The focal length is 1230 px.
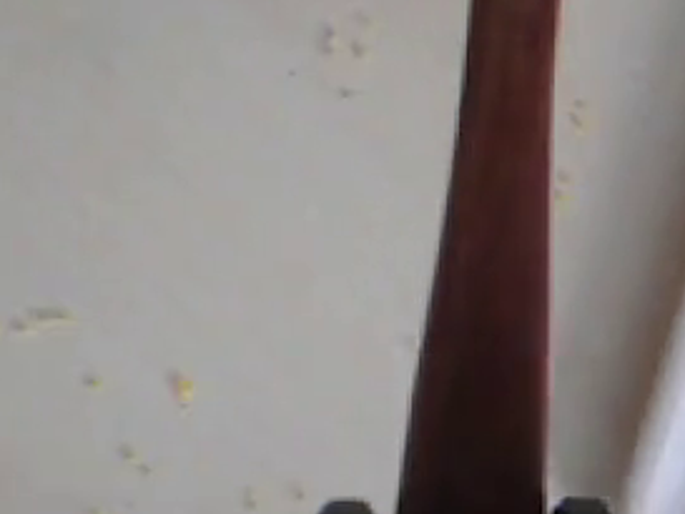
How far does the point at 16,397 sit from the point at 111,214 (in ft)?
0.117

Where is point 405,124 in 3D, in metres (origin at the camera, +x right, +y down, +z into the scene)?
(0.011, -0.024, 0.223)

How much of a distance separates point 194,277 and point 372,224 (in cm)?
3.3

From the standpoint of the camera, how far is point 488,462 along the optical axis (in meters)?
0.103

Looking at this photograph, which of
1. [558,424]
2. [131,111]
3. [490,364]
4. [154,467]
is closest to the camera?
[490,364]

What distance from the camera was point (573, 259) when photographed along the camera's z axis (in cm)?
24.0

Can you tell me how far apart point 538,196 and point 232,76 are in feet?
0.381

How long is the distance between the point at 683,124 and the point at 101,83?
0.110 metres

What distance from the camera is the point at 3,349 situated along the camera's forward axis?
0.216 metres

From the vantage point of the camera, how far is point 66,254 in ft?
0.702

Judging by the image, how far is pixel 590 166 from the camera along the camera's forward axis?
23.5cm

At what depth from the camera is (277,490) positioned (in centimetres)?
23.8

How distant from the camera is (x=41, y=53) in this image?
20.3 cm

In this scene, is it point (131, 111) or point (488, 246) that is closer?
point (488, 246)

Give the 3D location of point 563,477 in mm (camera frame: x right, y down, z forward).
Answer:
(46, 46, 254)

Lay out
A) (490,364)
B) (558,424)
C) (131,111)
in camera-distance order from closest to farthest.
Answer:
(490,364) < (131,111) < (558,424)

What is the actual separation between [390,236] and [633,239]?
0.168ft

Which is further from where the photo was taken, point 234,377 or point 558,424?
point 558,424

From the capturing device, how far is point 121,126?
0.689 feet

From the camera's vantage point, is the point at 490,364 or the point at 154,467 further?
the point at 154,467

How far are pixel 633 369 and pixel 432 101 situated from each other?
7.3 centimetres

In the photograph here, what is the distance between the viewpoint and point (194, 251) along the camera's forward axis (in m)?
0.219

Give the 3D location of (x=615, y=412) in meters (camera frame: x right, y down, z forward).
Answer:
(0.057, 0.032, 0.253)
